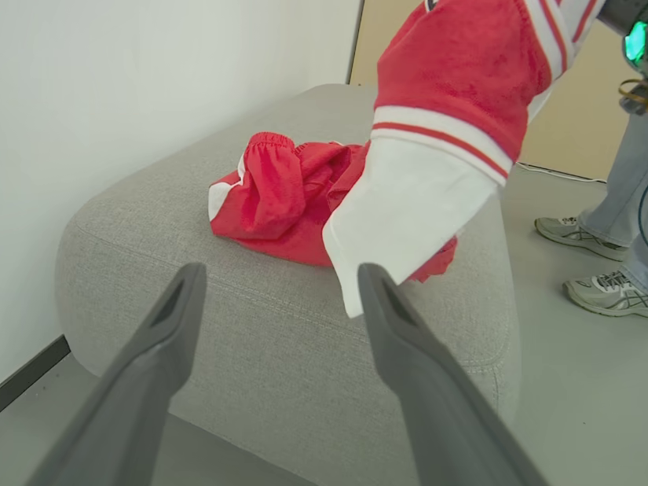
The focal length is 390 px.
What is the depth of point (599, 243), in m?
1.130
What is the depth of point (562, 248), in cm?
116.4
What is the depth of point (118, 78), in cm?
57.9
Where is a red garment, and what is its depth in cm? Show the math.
Position in the image: (274, 200)
Opposite edges: (267, 253), (295, 146)
Apparent size = √((295 − 267)² + (253 − 146)²) = 111 px
Physical size ≈ 10.8 cm
Depth = focal length × physical size ÷ apparent size = 390 × 10.8 ÷ 111 = 37.9 cm
